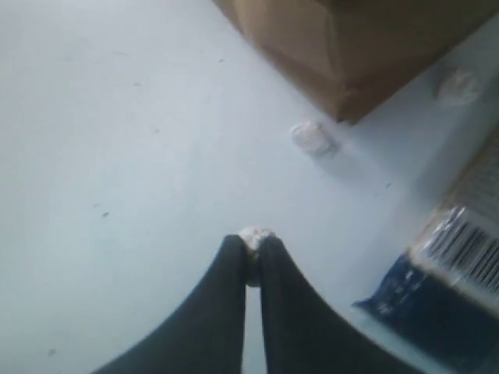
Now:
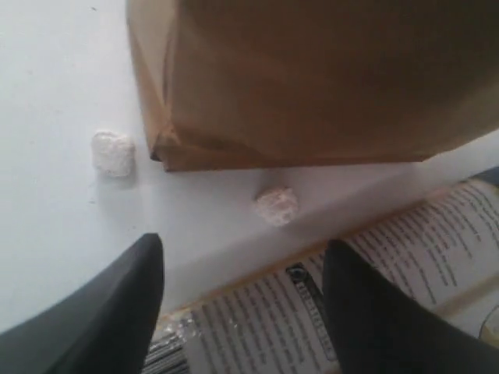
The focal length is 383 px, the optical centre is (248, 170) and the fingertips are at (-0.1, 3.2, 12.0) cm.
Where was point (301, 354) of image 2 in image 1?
out of view
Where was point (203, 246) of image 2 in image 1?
[423, 153]
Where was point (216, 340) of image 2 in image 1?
[490, 205]
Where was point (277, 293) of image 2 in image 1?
out of view
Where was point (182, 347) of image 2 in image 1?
[467, 223]
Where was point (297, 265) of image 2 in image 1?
out of view
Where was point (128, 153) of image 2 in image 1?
[319, 131]
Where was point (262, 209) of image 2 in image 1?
[447, 99]
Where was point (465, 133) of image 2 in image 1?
out of view
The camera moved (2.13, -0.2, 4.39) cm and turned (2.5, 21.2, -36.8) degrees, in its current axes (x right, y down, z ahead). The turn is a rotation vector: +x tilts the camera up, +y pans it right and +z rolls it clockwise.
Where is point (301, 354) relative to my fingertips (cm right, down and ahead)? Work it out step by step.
Same point in image 1: out of view, so can't triangulate
Depth ≈ 14.5 cm
Right of the camera = (x − centre x) × depth ÷ focal length = (301 − 248) × 14.5 ÷ 383 = 2.0 cm
Down from the camera = (y − centre y) × depth ÷ focal length = (354 − 170) × 14.5 ÷ 383 = 7.0 cm
From the fingertips = (right, down, depth) − fingertips = (2.0, 7.0, 14.5) − (-0.1, 3.2, 12.0) = (2.1, 3.8, 2.5) cm
Between the fingers? no
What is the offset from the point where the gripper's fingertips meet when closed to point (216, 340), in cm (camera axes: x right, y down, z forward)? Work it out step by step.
Same point in image 1: (490, 205)
Lens distortion: small
With the camera's turn undone = (490, 205) rotated by (-2.5, -21.2, 36.8) degrees = (269, 297)
Shift in x = 269 − 216 = 53 px
Pixels from centre = 269 − 248 = 21 px
Depth = (focal length × move right − pixels from centre × move ahead) ÷ shift = (383 × 2.13 − 21 × 4.39) ÷ 53 = (815.79 − 92.19) ÷ 53 = 723.6 ÷ 53 = 13.7 cm
Right of the camera = (x − centre x) × depth ÷ focal length = (216 − 248) × 13.7 ÷ 383 = -1.1 cm
Down from the camera = (y − centre y) × depth ÷ focal length = (340 − 170) × 13.7 ÷ 383 = 6.1 cm
From the fingertips = (right, down, depth) − fingertips = (-1.1, 6.1, 13.7) − (-0.1, 3.2, 12.0) = (-1.0, 2.9, 1.7) cm
Between the fingers? no
